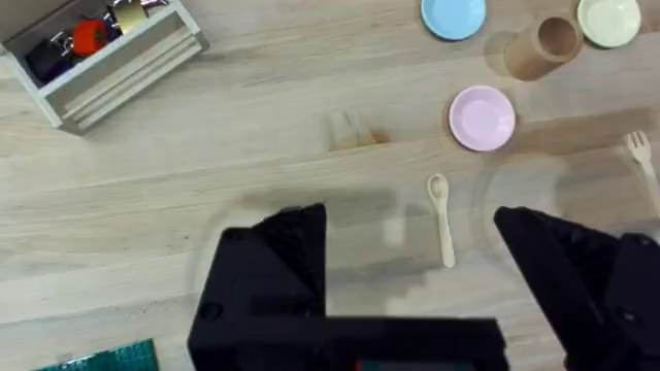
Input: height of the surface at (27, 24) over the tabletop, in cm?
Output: 4.7
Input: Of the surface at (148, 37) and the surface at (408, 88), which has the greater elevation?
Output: surface at (148, 37)
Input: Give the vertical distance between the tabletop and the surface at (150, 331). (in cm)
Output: 0.0
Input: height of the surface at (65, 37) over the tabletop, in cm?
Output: 2.0
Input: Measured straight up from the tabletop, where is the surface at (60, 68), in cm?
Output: 2.2
